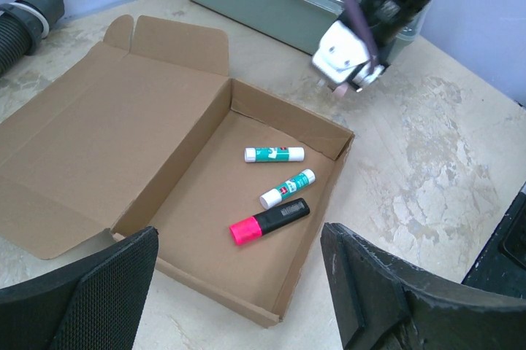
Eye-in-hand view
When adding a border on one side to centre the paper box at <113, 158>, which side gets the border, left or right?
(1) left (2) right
1
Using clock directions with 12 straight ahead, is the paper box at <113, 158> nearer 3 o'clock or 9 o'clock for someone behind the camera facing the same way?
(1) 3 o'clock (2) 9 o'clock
2
